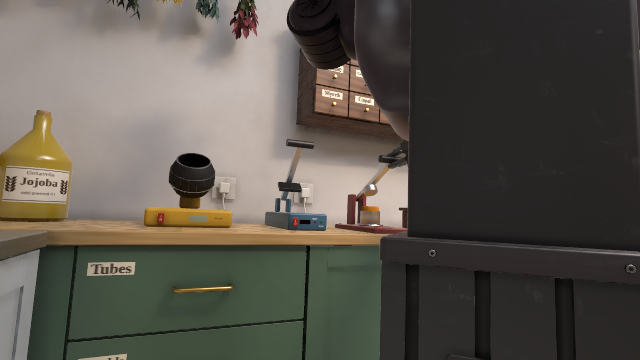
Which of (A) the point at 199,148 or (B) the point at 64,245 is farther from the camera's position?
(A) the point at 199,148

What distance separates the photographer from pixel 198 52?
1.258 m

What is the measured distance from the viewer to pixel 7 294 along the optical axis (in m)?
0.515

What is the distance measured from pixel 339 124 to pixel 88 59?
35.82 inches

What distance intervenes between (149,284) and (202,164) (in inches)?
15.96

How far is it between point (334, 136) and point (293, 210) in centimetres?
37.2

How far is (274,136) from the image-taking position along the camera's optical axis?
4.430 feet

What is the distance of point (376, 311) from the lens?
0.923m

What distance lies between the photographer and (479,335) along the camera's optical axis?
19.7cm

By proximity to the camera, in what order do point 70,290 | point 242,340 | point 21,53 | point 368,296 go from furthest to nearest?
point 21,53 > point 368,296 > point 242,340 > point 70,290

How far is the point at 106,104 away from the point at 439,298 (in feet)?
4.149

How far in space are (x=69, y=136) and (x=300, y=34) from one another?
0.988m

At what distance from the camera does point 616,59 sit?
19.5cm

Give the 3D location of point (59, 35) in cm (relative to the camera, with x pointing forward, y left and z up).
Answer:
(109.0, 85.5, 47.4)

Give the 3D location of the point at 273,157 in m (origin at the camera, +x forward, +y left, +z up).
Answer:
(1.342, 0.188, 0.091)

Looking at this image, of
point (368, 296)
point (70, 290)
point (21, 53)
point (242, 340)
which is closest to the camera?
point (70, 290)

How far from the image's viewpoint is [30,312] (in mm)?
592

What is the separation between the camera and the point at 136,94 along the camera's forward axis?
116.6cm

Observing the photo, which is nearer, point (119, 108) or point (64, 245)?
point (64, 245)

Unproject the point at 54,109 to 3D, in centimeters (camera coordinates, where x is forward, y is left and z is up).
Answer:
(107.0, 85.5, 22.7)

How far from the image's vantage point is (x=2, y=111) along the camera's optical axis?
1.019m

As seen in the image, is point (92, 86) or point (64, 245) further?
point (92, 86)

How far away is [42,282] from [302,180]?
89.7 cm
